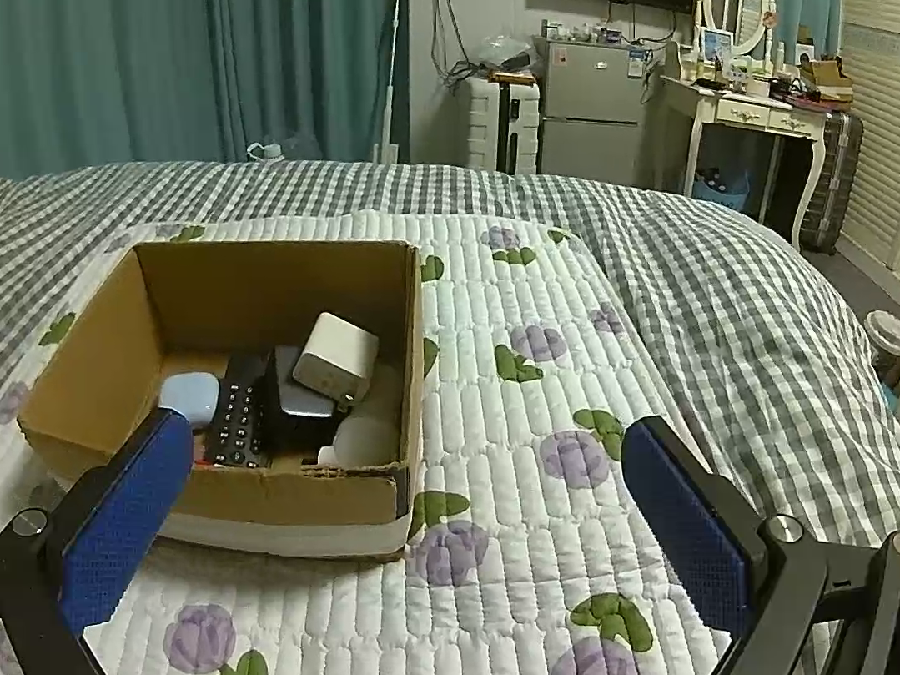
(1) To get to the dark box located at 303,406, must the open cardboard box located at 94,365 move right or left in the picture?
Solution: right
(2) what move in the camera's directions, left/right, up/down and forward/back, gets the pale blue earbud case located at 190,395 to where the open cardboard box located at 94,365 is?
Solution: 2.0 in to the left / 1.1 in up / 2.0 in back
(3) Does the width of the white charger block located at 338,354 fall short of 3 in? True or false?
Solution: true
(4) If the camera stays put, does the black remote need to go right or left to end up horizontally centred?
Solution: right
